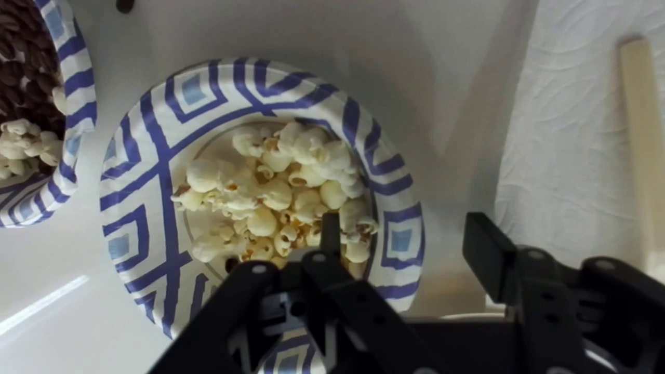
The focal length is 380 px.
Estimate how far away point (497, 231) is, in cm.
14.2
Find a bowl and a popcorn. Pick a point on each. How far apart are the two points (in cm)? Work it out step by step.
Bowl: pixel (229, 92), depth ≈ 15.0 cm
Popcorn: pixel (262, 221), depth ≈ 18.3 cm
Gap across the image ≈ 5.4 cm
Depth gap = 18.3 - 15.0 = 3.3 cm
Total distance = sqrt(gap across the image^2 + depth gap^2) = sqrt(5.4^2 + 3.3^2) = 6.3 cm
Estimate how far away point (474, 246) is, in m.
0.158
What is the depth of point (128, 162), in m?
0.170
